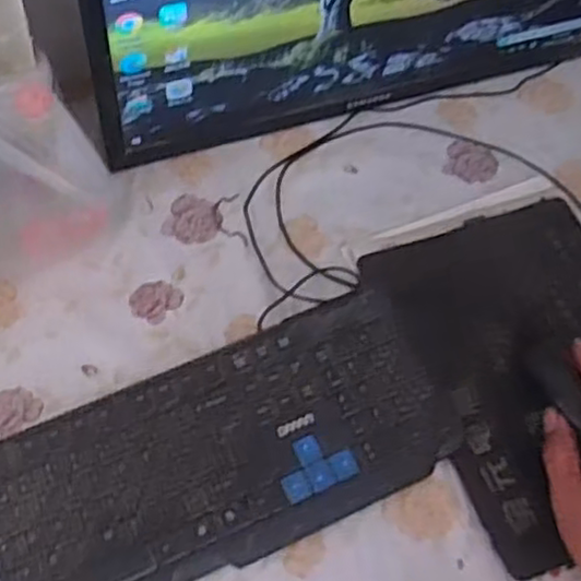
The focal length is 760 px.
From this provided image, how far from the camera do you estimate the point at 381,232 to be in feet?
2.259

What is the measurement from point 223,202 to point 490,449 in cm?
29.4

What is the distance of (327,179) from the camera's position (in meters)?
0.710

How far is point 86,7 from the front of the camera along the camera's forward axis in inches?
21.27

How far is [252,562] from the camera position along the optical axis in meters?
0.561

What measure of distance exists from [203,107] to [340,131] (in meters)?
0.143

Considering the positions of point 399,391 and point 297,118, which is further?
point 297,118

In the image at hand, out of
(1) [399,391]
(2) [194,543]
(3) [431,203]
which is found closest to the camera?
(2) [194,543]

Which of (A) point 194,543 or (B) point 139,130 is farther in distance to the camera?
(B) point 139,130

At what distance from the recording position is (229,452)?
570mm

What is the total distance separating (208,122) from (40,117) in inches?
7.38

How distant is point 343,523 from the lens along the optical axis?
58.0 centimetres

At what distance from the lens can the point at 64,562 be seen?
528mm

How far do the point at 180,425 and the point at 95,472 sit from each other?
6.8 cm

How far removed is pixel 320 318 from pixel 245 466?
130 millimetres

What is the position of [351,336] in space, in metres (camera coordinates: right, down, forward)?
(0.046, 0.035, 0.617)

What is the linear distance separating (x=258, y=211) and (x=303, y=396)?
17.7 centimetres

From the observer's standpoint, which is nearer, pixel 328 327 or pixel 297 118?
pixel 328 327

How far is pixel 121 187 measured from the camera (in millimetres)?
675

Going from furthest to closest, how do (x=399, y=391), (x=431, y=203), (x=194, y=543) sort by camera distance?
(x=431, y=203) > (x=399, y=391) > (x=194, y=543)

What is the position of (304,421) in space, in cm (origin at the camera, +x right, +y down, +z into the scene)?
(0.9, 9.5, 59.0)

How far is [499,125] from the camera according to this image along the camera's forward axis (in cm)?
76.7

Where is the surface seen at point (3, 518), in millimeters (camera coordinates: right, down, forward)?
(-197, 155, 530)
